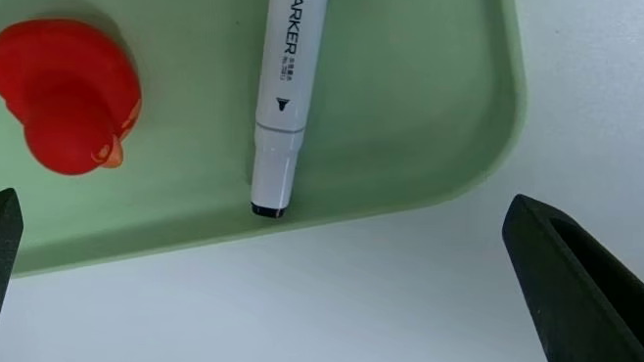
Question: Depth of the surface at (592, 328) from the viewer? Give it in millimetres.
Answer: roughly 95 mm

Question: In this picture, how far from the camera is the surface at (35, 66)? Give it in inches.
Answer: roughly 7.3 in

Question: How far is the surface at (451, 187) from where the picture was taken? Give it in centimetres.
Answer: roughly 21.4 cm

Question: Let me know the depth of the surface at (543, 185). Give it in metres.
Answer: roughly 0.221 m

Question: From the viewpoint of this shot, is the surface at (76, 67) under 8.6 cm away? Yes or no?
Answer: no

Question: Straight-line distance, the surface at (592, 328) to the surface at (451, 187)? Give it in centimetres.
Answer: roughly 12.1 cm

